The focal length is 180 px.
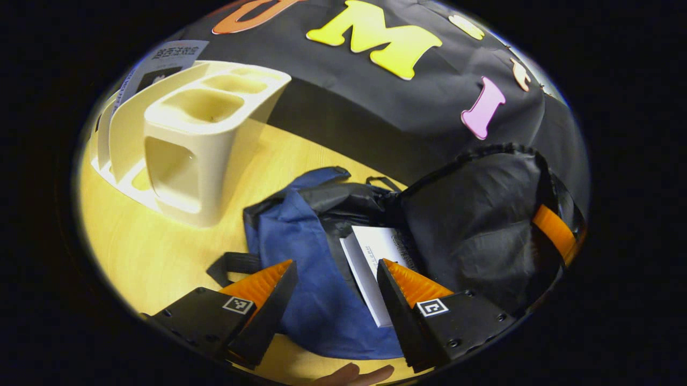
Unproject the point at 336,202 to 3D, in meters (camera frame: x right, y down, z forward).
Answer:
(-0.009, 0.013, 0.249)

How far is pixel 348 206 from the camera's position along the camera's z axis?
0.887ft

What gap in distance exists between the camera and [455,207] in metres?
0.187

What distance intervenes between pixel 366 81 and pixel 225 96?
1.265 feet

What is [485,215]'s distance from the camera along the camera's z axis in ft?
0.496

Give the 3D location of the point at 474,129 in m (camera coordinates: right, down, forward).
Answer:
(0.468, -0.266, 0.422)

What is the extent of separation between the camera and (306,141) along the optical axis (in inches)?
19.13

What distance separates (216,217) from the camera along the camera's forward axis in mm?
161

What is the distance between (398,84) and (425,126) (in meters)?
0.178

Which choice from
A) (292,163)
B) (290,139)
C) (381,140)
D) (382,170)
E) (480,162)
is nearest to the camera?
(480,162)

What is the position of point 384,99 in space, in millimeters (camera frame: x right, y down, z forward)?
(122, -320, 418)

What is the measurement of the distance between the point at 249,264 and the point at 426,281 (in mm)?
165

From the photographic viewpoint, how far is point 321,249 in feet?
0.647

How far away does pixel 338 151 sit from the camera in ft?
1.782

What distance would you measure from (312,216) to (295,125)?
382 millimetres

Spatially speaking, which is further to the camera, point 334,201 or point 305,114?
point 305,114

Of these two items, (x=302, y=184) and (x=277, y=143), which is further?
(x=277, y=143)

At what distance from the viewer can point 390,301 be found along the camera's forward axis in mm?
93

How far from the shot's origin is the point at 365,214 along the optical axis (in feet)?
0.938

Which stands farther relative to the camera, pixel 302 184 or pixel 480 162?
pixel 302 184

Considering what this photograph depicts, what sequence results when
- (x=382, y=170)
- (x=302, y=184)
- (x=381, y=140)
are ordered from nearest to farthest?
1. (x=302, y=184)
2. (x=381, y=140)
3. (x=382, y=170)

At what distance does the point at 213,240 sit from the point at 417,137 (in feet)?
1.953

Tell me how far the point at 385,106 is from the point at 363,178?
261mm
